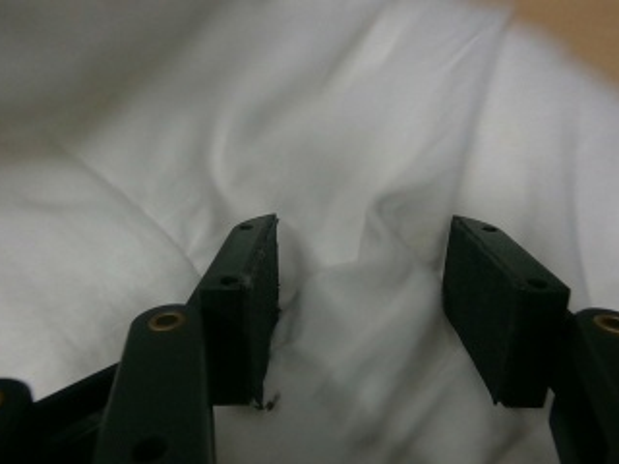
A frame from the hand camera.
**Question:** The cloth at [374, 145] farther than the spot at pixel [0, 296] by? In centimeters, please. Leave out the unit.
**Answer:** 2.7

**Question:** In this photo, does the spot at pixel [66, 267] lie less than 20 cm from the point the shot was taken from? True or false?
**Answer:** true

**Question:** The spot at pixel [472, 316] or the spot at pixel [565, 213]: which one is nearer the camera?
**Answer:** spot at pixel [472, 316]

**Question:** Work out how much farther the spot at pixel [196, 115] lies from the camera than the spot at pixel [387, 296] does. In centimeters, please. Leave out the unit.
**Answer:** 5.3

**Question:** how far is the cloth at [374, 145] from the spot at pixel [472, 316] in real life
In centimeters, please. Leave out the unit.
**Answer:** 7.2

**Question:** Check: the spot at pixel [393, 202] nearer than 8 cm to camera? True or false?
**Answer:** false

